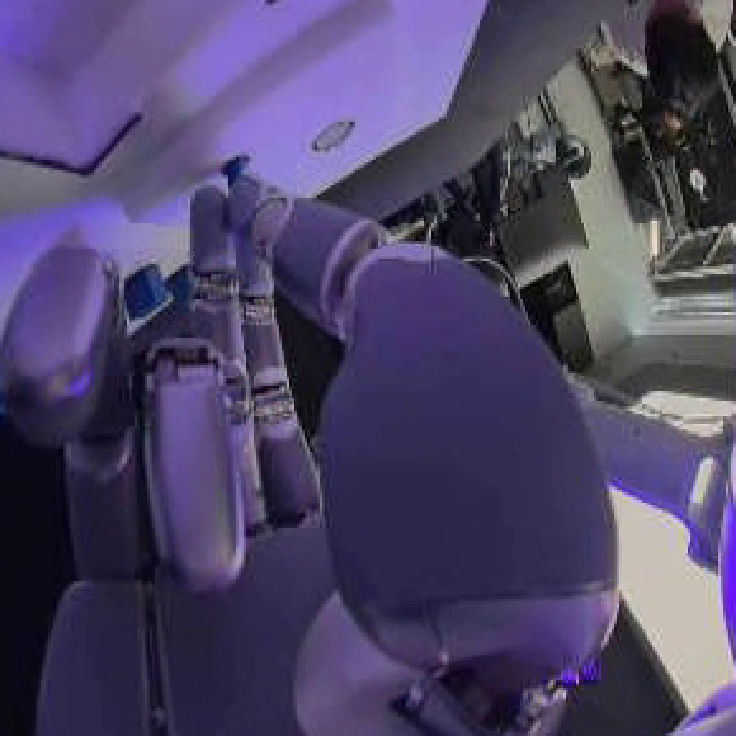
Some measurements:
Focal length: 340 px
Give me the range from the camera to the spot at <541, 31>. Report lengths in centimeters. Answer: roughly 16.6 centimeters
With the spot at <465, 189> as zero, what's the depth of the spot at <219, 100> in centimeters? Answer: roughly -67.3 centimeters
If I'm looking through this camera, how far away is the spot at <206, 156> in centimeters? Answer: roughly 10.4 centimeters
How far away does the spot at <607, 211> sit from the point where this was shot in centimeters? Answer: roughly 275.2 centimeters
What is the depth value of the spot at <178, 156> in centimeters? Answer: roughly 9.4 centimeters
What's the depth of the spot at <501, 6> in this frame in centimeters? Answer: roughly 12.2 centimeters
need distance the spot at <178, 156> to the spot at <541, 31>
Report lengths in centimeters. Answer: roughly 22.7 centimeters
